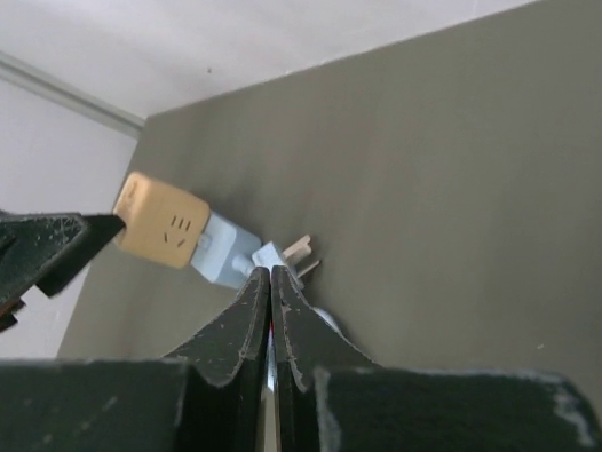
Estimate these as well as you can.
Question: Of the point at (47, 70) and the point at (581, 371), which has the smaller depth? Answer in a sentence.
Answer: The point at (581, 371) is closest.

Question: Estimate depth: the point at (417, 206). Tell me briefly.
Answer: 9.6 inches.

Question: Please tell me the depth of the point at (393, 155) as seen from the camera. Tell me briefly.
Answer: Roughly 10.6 inches from the viewpoint.

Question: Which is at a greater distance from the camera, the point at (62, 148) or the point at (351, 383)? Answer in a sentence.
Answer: It's the point at (62, 148).

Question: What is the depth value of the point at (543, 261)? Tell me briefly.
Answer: 7.3 inches from the camera.

